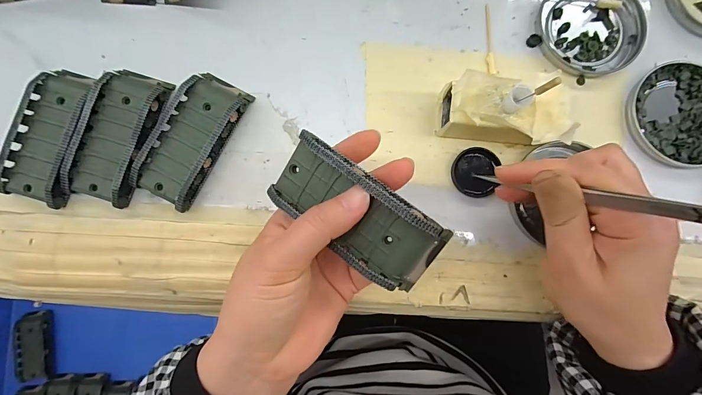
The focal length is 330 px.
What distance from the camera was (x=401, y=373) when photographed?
11.63 inches

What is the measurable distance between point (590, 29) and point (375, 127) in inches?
7.29

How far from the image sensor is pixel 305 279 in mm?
169

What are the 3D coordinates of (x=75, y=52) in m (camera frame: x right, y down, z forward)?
(-0.214, -0.112, 0.258)

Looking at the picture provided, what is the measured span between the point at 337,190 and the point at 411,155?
9.1cm

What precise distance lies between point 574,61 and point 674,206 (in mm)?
158

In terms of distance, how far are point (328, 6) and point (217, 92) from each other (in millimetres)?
111

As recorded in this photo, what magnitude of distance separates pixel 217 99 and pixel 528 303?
0.875 ft

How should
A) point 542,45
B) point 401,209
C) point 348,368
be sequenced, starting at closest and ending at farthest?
point 401,209 → point 542,45 → point 348,368

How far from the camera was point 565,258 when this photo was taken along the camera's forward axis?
0.593ft

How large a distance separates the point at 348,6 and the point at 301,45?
5.0 centimetres

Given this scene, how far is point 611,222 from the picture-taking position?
0.172 metres

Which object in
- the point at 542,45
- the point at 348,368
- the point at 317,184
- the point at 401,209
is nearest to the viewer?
the point at 401,209

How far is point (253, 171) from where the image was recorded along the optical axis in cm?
24.7

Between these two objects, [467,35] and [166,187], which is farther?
[467,35]

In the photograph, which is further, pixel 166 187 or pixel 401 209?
pixel 166 187

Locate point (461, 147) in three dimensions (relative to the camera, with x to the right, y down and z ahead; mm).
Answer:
(83, -37, 248)

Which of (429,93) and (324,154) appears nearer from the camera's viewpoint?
(324,154)

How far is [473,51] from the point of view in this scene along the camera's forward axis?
0.258 m

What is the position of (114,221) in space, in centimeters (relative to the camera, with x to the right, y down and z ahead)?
(-16.8, 1.7, 23.7)

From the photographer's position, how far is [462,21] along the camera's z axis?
0.262m

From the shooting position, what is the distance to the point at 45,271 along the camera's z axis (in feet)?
0.757

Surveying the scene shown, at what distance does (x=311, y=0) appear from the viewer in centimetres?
26.4
